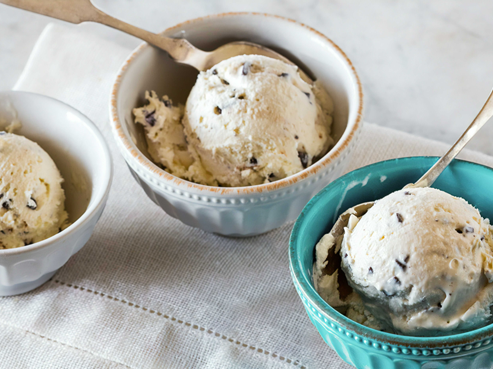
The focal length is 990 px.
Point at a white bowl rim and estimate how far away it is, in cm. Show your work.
Location: (245, 189)
Opposite edges: (113, 127), (361, 119)
Span in the image = √((361 - 113)² + (127 - 119)²) = 248 px
Real span ≈ 11.8 cm
Distance from the camera = focal length × real span / span in the image = 990 × 11.8 / 248 = 47.1 cm
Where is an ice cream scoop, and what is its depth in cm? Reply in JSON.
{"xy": [422, 264], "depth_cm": 42.5}
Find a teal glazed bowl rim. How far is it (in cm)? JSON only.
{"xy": [440, 340], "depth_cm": 40.3}
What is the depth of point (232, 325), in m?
0.487
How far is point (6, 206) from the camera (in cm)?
48.0
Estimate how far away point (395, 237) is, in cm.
43.3
